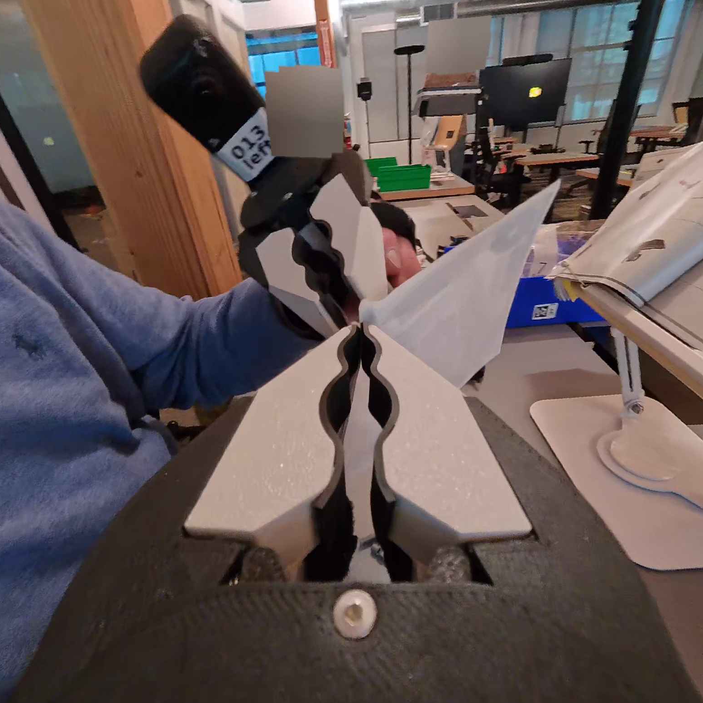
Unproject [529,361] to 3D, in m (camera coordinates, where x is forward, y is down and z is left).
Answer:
(0.578, 0.018, -0.288)

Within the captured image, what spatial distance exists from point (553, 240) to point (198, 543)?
0.695 m

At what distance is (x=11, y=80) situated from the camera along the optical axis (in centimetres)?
230.6

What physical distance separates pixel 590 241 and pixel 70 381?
23.18 inches

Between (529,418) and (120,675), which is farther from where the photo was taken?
(529,418)

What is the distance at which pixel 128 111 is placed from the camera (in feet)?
2.198

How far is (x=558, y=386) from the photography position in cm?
51.8

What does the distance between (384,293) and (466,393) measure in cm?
40.6

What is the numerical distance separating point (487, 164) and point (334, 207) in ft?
15.894

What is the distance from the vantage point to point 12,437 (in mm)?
260

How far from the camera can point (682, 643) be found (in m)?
0.256

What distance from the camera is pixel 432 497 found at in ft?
0.224

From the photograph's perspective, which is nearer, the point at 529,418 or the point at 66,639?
the point at 66,639

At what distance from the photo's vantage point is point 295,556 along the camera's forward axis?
0.234ft

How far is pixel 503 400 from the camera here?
19.85 inches

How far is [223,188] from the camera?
14.257ft

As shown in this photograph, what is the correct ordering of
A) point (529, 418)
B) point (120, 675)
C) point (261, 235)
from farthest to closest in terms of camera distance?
1. point (529, 418)
2. point (261, 235)
3. point (120, 675)

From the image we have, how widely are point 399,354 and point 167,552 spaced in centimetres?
7.6

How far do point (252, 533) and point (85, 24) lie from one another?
0.879 meters

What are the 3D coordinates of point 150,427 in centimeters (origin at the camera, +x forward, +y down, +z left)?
(42.2, 8.8, 22.8)

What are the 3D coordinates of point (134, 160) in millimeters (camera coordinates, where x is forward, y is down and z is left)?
(709, -358, 405)

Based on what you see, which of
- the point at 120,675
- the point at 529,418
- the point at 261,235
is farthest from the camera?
the point at 529,418
